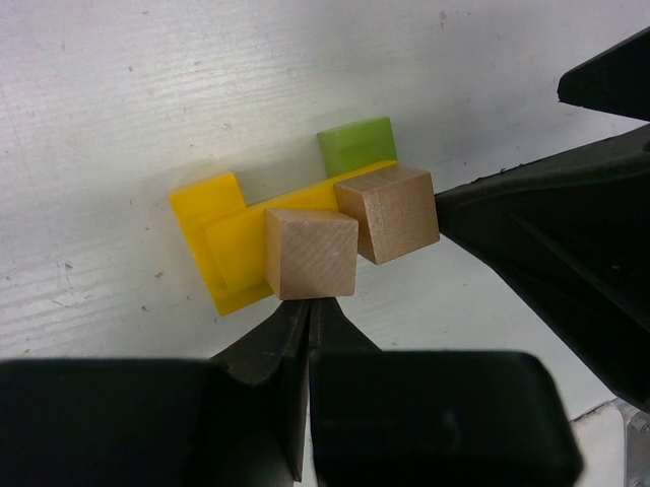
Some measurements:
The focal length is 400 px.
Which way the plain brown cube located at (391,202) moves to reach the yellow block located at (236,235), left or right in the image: left.
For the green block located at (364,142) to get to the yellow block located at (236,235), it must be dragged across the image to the left.
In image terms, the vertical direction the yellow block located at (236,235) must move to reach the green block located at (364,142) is up.
